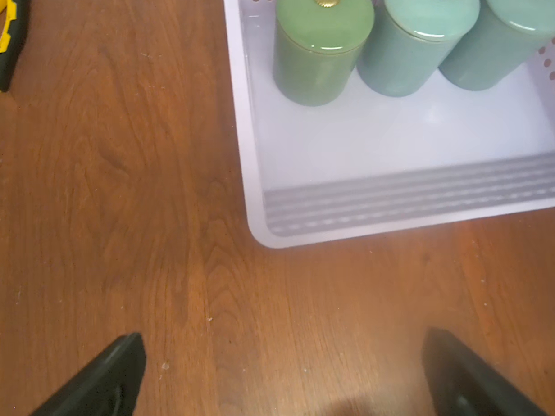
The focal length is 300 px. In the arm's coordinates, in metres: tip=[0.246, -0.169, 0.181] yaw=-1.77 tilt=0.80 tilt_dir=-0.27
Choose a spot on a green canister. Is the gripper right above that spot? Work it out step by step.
Green canister: at (321, 33)
Where the gripper would land: (272, 303)
Gap right in the image ≈ 0.032 m
Gap up in the image ≈ 0.184 m
Image right, in the arm's axes = (cos(yaw), sin(yaw)) = (cos(-1.77), sin(-1.77)) = (-0.198, -0.980)
Image up, in the arm's axes = (-sin(yaw), cos(yaw)) = (0.980, -0.198)
Move = gap right · image right + gap up · image up = 0.032 · (-0.198, -0.980) + 0.184 · (0.980, -0.198) = (0.174, -0.068) m
Target = tip + move = (0.246, -0.169) + (0.174, -0.068) = (0.420, -0.237) m
Length of the move = √(0.174² + (-0.068)²) = 0.187 m
Lined up (within 0.02 m)? 0.187 ≥ 0.02, so no
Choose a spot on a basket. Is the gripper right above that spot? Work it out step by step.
Basket: at (468, 215)
Where the gripper would land: (272, 303)
Gap right in the image ≈ 0.129 m
Gap up in the image ≈ 0.056 m
Image right, in the arm's axes = (cos(yaw), sin(yaw)) = (cos(-1.77), sin(-1.77)) = (-0.198, -0.980)
Image up, in the arm's axes = (-sin(yaw), cos(yaw)) = (0.980, -0.198)
Move = gap right · image right + gap up · image up = 0.129 · (-0.198, -0.980) + 0.056 · (0.980, -0.198) = (0.029, -0.138) m
Target = tip + move = (0.246, -0.169) + (0.029, -0.138) = (0.275, -0.307) m
Length of the move = √(0.029² + (-0.138)²) = 0.141 m
Lined up (within 0.02 m)? 0.141 ≥ 0.02, so no
